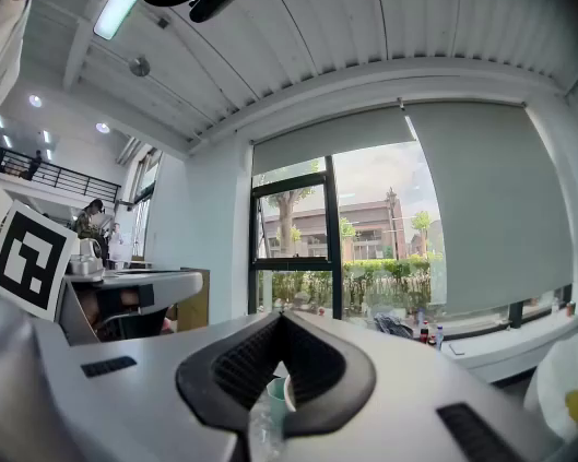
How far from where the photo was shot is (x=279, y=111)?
1.636m

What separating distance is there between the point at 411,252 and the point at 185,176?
2.987m

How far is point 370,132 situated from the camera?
1.355 metres

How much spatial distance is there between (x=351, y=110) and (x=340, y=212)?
43.30 inches

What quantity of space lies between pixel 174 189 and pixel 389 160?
2982 millimetres

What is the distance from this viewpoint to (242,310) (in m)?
1.521

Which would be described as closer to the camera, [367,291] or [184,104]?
[367,291]

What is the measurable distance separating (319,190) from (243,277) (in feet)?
3.850

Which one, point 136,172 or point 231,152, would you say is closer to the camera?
point 231,152

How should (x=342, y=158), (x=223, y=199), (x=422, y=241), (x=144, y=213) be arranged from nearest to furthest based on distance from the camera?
1. (x=422, y=241)
2. (x=342, y=158)
3. (x=223, y=199)
4. (x=144, y=213)

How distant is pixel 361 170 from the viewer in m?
1.372

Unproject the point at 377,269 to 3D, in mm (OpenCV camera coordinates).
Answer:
(715, 307, 1231)

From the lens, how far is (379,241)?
1.244m

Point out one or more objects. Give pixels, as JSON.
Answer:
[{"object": "bin", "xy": [274, 395]}]

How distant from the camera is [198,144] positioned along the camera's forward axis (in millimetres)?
2075

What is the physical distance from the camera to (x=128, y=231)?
3410 millimetres

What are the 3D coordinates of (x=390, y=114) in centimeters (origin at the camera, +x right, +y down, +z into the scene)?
(100.5, -114.6, 128.2)

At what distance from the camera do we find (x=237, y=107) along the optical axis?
5.777 ft
